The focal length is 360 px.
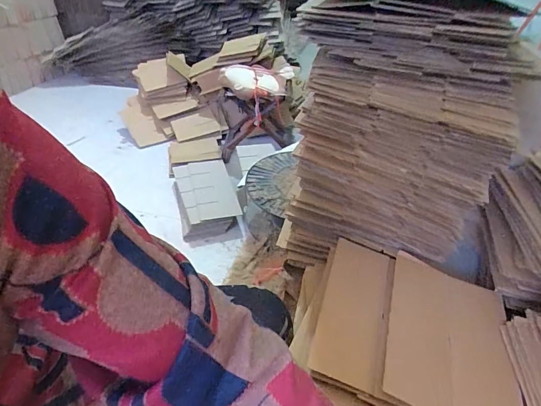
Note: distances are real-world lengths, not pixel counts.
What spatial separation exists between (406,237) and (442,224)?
0.052 m

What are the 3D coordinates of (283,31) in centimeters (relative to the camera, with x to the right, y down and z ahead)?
(6.9, -94.9, 197.1)

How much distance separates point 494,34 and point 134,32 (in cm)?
201.9

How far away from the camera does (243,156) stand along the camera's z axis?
3.979ft

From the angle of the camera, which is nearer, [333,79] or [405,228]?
[333,79]

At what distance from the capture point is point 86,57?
1935 millimetres

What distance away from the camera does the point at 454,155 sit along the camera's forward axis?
404 millimetres

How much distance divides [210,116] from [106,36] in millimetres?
876

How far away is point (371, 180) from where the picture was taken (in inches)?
18.52

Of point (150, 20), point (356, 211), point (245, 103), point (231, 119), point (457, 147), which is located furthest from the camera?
point (150, 20)

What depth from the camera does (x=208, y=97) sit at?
1537mm

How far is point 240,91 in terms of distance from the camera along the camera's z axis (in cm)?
132.1

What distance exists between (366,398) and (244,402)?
0.180 metres

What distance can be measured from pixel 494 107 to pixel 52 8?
220.9 centimetres

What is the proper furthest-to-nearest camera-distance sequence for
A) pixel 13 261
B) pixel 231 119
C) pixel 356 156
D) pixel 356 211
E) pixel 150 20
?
1. pixel 150 20
2. pixel 231 119
3. pixel 356 211
4. pixel 356 156
5. pixel 13 261

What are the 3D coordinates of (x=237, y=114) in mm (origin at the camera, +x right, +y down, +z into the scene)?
(-137, -368, 1477)

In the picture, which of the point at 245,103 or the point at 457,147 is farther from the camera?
the point at 245,103

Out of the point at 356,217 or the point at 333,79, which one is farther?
the point at 356,217

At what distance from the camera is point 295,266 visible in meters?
0.630

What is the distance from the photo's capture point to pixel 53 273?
0.578ft

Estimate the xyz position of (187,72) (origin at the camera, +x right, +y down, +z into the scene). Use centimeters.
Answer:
(-37.1, -58.4, 159.3)

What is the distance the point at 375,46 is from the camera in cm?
40.5

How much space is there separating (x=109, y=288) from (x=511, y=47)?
41.5cm
